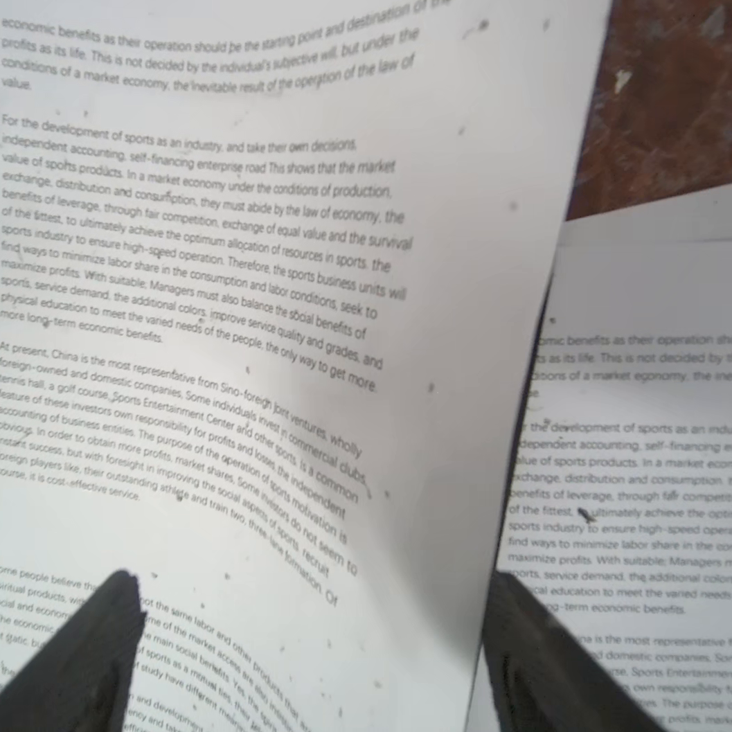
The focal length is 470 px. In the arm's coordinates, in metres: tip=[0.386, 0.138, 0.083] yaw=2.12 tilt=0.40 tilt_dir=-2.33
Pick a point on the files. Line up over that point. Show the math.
Files: pixel (204, 267)
Spot straight below the gripper: (321, 465)
Gap right in the image ~ -0.040 m
Gap up in the image ~ 0.063 m
Image right, in the arm's axes = (cos(yaw), sin(yaw)) = (cos(2.12), sin(2.12)) = (-0.522, 0.853)
Image up, in the arm's axes = (-sin(yaw), cos(yaw)) = (-0.853, -0.522)
Move = gap right * image right + gap up * image up = -0.040 * (-0.522, 0.853) + 0.063 * (-0.853, -0.522) = (-0.033, -0.067) m
Goal = tip + move = (0.386, 0.138) + (-0.033, -0.067) = (0.353, 0.071) m
Distance to move = sqrt((-0.033)**2 + (-0.067)**2) = 0.075 m
Lined up before the move (within 0.02 m)? 0.075 >= 0.02, so no
